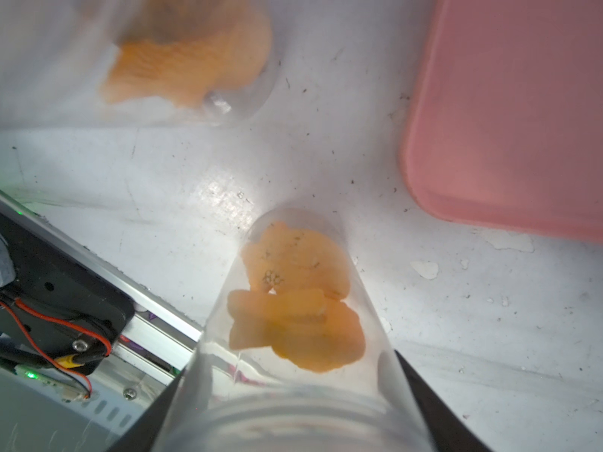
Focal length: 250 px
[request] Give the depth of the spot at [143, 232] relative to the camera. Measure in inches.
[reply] 6 inches
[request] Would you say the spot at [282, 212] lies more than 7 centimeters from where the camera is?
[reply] yes
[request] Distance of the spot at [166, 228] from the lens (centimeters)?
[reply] 15 centimeters
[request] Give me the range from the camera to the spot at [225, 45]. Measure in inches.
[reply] 3 inches
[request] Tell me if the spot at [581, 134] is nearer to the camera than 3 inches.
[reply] no
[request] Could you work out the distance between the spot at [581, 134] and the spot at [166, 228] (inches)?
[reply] 9 inches
